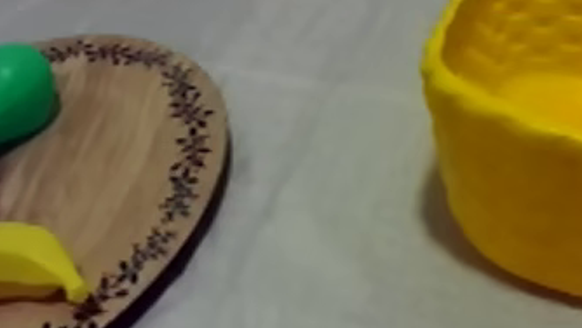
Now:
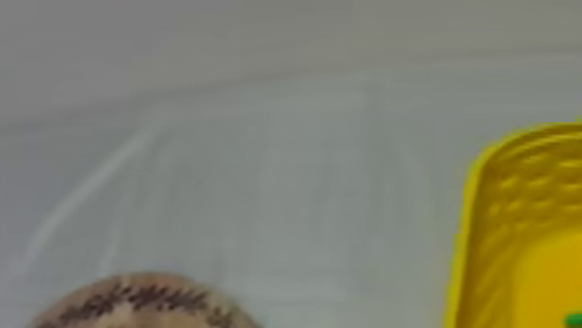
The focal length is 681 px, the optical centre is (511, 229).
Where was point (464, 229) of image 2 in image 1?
out of view
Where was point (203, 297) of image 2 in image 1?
[165, 56]
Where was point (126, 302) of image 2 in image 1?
[82, 55]
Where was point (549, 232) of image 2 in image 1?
[542, 70]
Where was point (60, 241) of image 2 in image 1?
[32, 15]
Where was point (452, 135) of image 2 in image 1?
hidden
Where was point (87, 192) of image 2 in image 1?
out of view
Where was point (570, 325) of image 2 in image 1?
hidden
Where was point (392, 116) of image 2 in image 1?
out of view
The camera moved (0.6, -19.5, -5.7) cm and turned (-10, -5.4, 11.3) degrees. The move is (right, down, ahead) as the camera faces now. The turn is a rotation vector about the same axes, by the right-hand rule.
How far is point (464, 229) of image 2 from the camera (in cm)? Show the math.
Match in image 1: out of view, so can't triangulate
Estimated depth ~ 37.5 cm
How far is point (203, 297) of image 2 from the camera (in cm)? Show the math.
Match in image 1: (165, 56)
Lens distortion: too large to triangulate
Estimated depth ~ 46.8 cm
